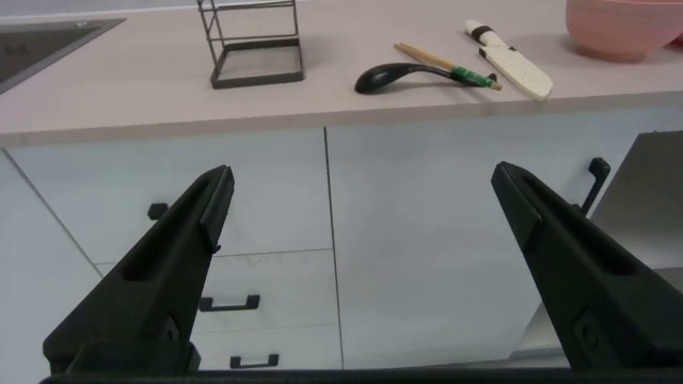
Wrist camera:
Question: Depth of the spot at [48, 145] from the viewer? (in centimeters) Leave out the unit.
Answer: 39.4

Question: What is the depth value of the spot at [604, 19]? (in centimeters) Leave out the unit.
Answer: 41.9

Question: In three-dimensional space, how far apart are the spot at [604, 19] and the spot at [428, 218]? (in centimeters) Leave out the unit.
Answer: 32.0

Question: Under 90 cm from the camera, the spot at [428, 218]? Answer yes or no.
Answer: Yes

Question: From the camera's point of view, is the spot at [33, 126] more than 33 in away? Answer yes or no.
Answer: No

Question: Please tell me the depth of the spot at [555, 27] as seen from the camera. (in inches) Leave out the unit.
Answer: 23.2

